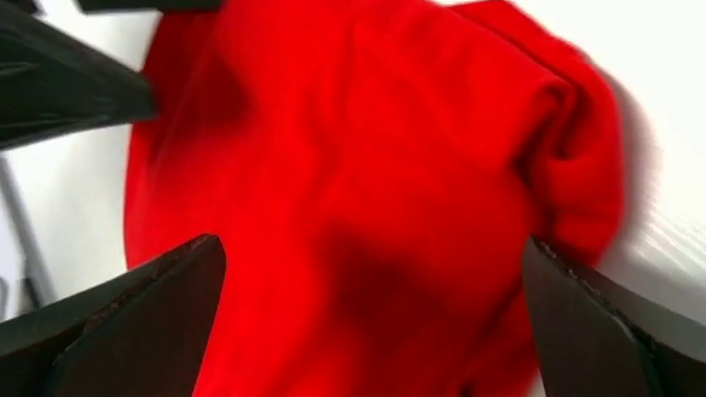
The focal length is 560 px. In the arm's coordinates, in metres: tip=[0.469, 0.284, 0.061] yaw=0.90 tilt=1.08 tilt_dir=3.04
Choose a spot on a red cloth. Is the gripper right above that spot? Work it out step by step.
Red cloth: at (372, 141)
Going straight down, the gripper lands at: (426, 240)
Offset right in the image ≈ -0.024 m
Offset up in the image ≈ 0.030 m
Image right, in the arm's axes = (cos(yaw), sin(yaw)) = (cos(0.90), sin(0.90)) = (0.622, 0.783)
Image up, in the arm's axes = (-sin(yaw), cos(yaw)) = (-0.783, 0.622)
Move = offset right × image right + offset up × image up = -0.024 × (0.622, 0.783) + 0.030 × (-0.783, 0.622) = (-0.038, 0.000) m
Target = tip + move = (0.469, 0.284) + (-0.038, 0.000) = (0.431, 0.284) m
Length of the move = √((-0.038)² + 0.000²) = 0.038 m
Lined up (within 0.02 m)? 0.038 ≥ 0.02, so no
